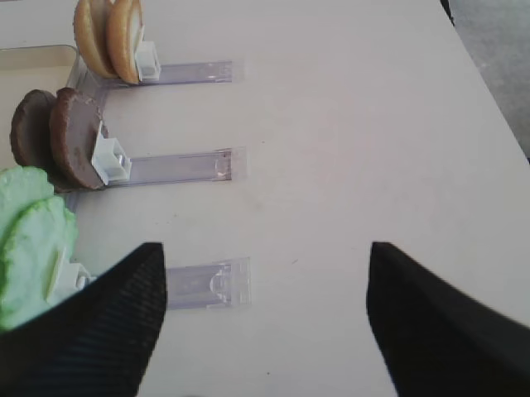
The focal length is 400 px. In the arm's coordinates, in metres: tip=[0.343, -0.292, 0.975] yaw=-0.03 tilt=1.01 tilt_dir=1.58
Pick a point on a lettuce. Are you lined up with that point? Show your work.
Lettuce: pixel (33, 240)
Spot straight below the gripper: (281, 392)
Error right in the image ~ -0.159 m
Error up in the image ~ 0.076 m
Image right, in the arm's axes = (cos(yaw), sin(yaw)) = (cos(-0.03), sin(-0.03)) = (1.000, -0.030)
Image up, in the arm's axes = (-sin(yaw), cos(yaw)) = (0.030, 1.000)
Move = error right * image right + error up * image up = -0.159 * (1.000, -0.030) + 0.076 * (0.030, 1.000) = (-0.157, 0.081) m
Target = tip + move = (0.343, -0.292) + (-0.157, 0.081) = (0.186, -0.211) m
Distance to move = sqrt((-0.157)**2 + 0.081**2) = 0.177 m
Lined up (within 0.02 m)? 0.177 >= 0.02, so no
